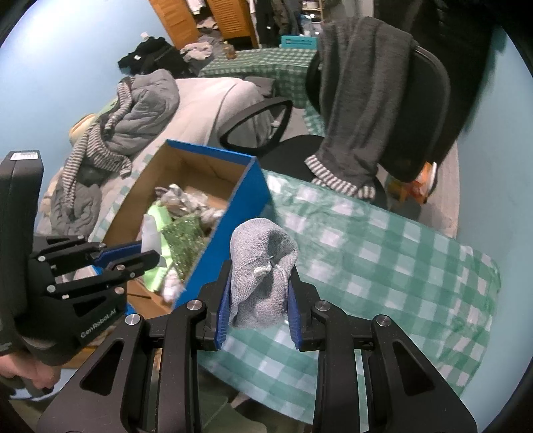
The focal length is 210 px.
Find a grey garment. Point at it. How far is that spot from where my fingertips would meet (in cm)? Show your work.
Where the fingertips would meet: at (259, 272), depth ≈ 12.9 cm
Grey garment: at (263, 253), depth ≈ 10.4 cm
Ahead = object depth - fingertip depth = 10.4 - 12.9 = -2.5 cm
Right of the fingertips ≈ 0.2 cm
Down from the fingertips ≈ -1.7 cm
Distance = √(ahead² + right² + down²) = √((-2.5)² + 0.2² + (-1.7)²) = 3.0 cm
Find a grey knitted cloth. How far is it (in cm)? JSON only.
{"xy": [365, 54], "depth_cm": 33.6}
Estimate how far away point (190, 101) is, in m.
1.098
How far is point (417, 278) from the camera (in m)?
0.251
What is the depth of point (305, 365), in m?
0.248
